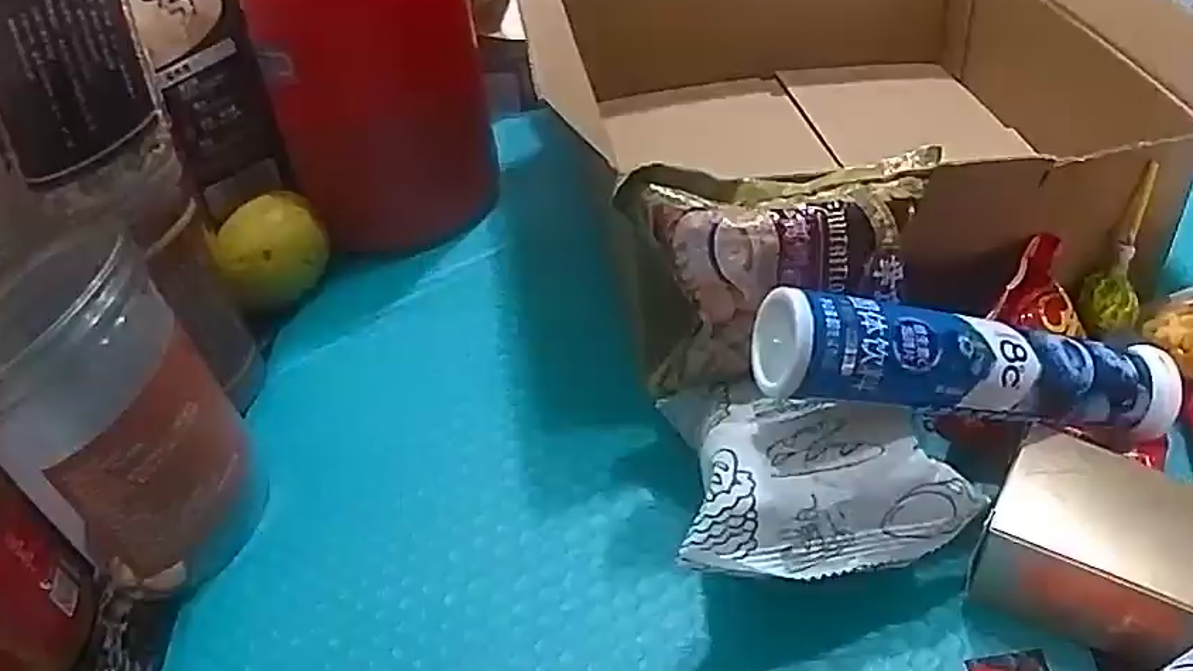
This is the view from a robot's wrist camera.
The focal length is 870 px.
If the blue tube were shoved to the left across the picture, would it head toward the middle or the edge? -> the middle
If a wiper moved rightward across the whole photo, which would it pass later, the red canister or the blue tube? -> the blue tube
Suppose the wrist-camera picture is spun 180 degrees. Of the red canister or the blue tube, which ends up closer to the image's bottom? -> the red canister
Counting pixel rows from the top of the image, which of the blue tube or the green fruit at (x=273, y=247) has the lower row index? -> the green fruit
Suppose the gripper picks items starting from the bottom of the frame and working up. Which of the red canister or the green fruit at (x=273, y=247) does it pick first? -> the green fruit
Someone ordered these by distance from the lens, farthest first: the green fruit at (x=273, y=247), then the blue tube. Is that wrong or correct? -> correct
